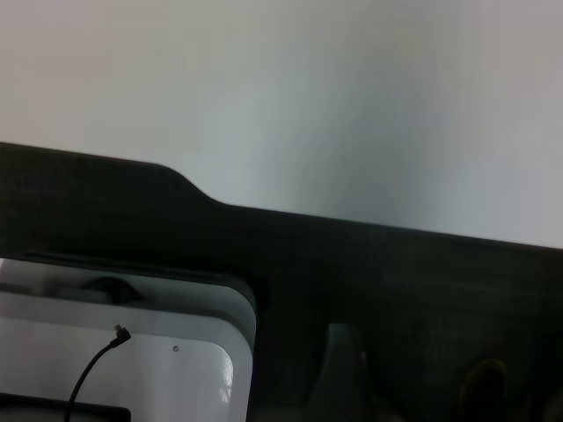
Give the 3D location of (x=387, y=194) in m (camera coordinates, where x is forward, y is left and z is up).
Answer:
(0.454, -0.094, 0.018)

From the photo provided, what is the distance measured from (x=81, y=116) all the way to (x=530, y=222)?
38.5 centimetres

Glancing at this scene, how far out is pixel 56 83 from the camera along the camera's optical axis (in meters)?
0.431

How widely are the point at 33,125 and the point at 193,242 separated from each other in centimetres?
85.9

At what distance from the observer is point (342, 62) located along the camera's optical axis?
1.438ft

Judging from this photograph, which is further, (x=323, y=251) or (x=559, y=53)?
(x=323, y=251)

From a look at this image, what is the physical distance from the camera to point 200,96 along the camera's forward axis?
17.20 inches

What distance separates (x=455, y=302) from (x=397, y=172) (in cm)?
98.3

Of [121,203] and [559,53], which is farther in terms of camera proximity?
[121,203]

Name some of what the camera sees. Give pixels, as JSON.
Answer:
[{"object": "white box", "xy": [133, 360]}]

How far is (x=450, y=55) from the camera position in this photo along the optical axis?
44.1 cm

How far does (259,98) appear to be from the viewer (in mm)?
439

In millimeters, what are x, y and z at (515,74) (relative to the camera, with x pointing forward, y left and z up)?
(446, -197, 117)

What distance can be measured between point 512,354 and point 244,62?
1209 mm

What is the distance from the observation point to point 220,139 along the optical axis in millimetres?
442

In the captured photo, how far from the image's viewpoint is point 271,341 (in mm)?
1333

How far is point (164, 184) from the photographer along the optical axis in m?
1.263

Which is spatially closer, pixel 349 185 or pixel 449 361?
pixel 349 185
